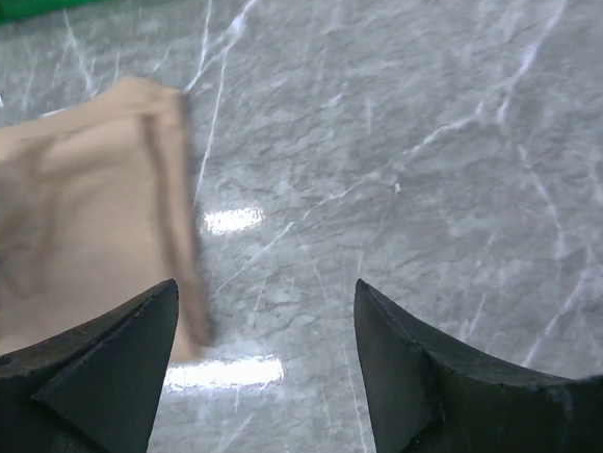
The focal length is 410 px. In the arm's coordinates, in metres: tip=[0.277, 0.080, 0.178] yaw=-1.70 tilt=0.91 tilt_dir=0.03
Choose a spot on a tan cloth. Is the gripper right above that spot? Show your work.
Tan cloth: pixel (75, 196)
Spot straight below the gripper: (319, 270)
Gap right in the image ~ -0.214 m
Gap up in the image ~ 0.063 m
Image right, in the arm's axes = (cos(yaw), sin(yaw)) = (cos(-1.70), sin(-1.70)) = (-0.129, -0.992)
Image up, in the arm's axes = (-sin(yaw), cos(yaw)) = (0.992, -0.129)
Move = gap right * image right + gap up * image up = -0.214 * (-0.129, -0.992) + 0.063 * (0.992, -0.129) = (0.090, 0.204) m
New position = tip + move = (0.277, 0.080) + (0.090, 0.204) = (0.367, 0.284) m
Length of the move = sqrt(0.090**2 + 0.204**2) = 0.223 m
Lined up (within 0.02 m)? 0.223 >= 0.02, so no
